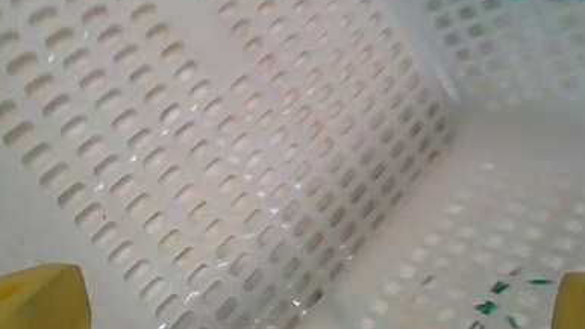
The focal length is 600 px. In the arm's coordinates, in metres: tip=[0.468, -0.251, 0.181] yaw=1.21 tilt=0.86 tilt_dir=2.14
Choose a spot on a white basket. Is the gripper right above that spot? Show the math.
White basket: pixel (191, 38)
Where the gripper would land: (85, 239)
Gap right in the picture ≈ 0.035 m
Gap up in the picture ≈ 0.080 m
Picture right, in the arm's axes = (cos(yaw), sin(yaw)) = (cos(1.21), sin(1.21)) = (0.353, 0.936)
Picture up, in the arm's axes = (-sin(yaw), cos(yaw)) = (-0.936, 0.353)
Move = gap right × picture right + gap up × picture up = 0.035 × (0.353, 0.936) + 0.080 × (-0.936, 0.353) = (-0.063, 0.061) m
Target = tip + move = (0.468, -0.251) + (-0.063, 0.061) = (0.405, -0.190) m
Length of the move = √((-0.063)² + 0.061²) = 0.088 m
Lined up (within 0.02 m)? 0.088 ≥ 0.02, so no
